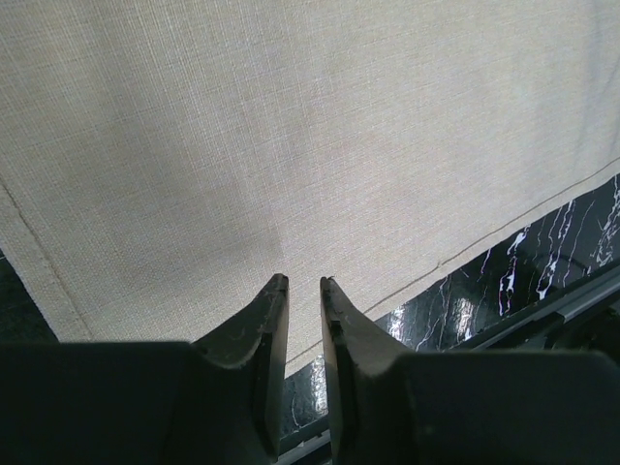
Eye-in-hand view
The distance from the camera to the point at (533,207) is 28.4 cm.
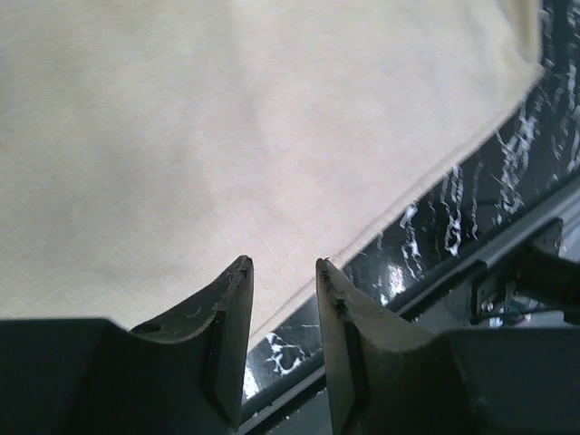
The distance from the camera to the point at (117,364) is 4.1 cm.
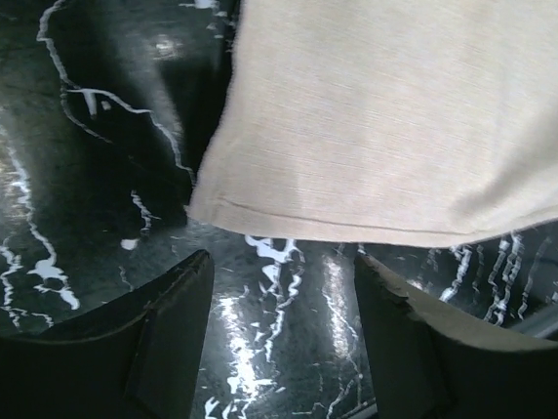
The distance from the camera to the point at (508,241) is 27.5 cm.
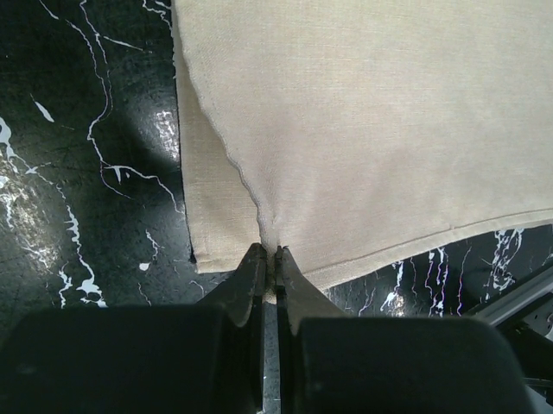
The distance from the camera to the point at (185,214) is 20.1 cm.
